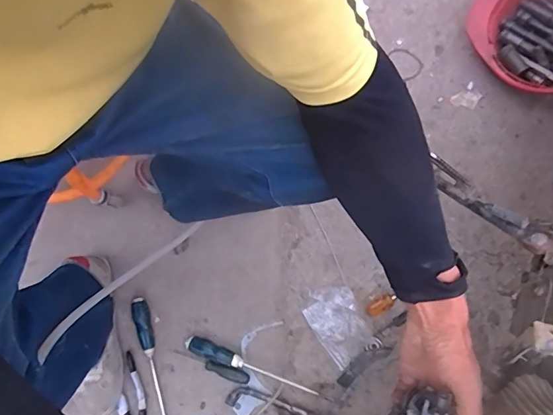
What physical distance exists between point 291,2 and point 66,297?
1.620 ft

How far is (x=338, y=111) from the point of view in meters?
0.380

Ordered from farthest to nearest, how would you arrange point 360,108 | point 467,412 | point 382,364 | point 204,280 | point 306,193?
1. point 204,280
2. point 382,364
3. point 306,193
4. point 467,412
5. point 360,108

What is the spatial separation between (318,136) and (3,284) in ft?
1.057

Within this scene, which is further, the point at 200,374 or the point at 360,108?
the point at 200,374

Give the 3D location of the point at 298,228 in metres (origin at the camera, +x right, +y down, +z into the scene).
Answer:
(0.041, 0.039, 0.841)

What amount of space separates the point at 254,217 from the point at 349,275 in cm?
20.6

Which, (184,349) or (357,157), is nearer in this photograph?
(357,157)

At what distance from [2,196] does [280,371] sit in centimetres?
52.8

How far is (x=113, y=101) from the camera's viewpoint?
46.3 cm

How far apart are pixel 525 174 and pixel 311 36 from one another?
777mm

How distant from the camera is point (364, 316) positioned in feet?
2.629

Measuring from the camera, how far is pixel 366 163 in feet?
1.305

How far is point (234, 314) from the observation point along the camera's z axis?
793 millimetres

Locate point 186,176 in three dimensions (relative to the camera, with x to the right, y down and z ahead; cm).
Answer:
(-14.9, -5.1, 73.7)

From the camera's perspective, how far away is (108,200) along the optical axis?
809 millimetres

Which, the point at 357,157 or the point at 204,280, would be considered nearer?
the point at 357,157

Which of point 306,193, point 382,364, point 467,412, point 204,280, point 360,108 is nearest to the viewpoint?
point 360,108

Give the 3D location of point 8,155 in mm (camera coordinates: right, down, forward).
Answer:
(-245, -48, 404)

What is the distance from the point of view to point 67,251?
80.1 cm

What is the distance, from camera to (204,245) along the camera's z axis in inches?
32.30

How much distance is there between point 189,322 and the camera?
78.8 cm

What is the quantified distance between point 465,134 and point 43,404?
2.783 ft
